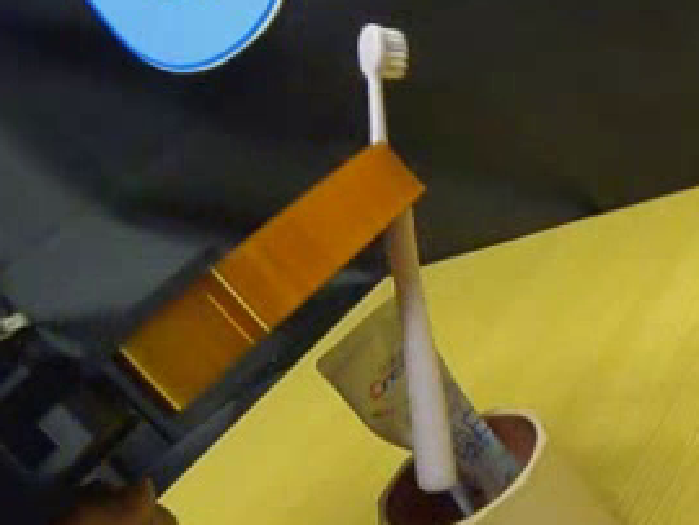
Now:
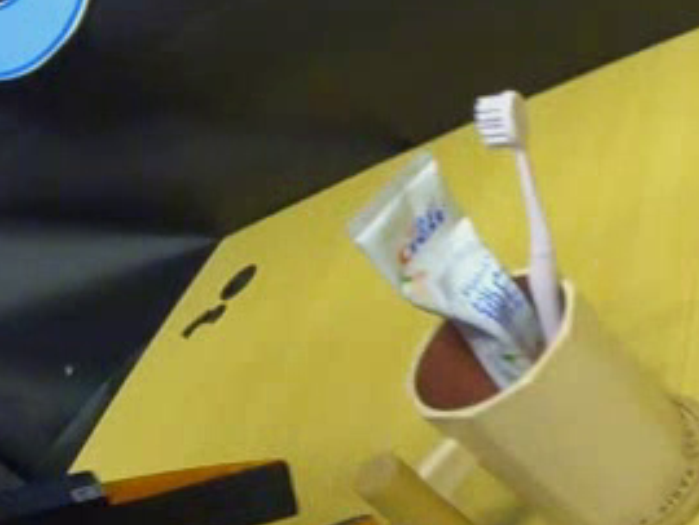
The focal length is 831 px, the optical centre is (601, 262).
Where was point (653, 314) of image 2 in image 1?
out of view
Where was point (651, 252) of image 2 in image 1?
out of view
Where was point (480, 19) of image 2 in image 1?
out of view
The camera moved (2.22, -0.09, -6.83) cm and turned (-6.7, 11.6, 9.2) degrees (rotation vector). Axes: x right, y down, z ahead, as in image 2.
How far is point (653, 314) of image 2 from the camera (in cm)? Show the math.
Same point in image 1: out of view, so can't triangulate
Depth by eye ≈ 42.4 cm
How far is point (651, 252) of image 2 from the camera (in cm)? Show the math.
Same point in image 1: out of view, so can't triangulate
Depth by eye ≈ 46.6 cm
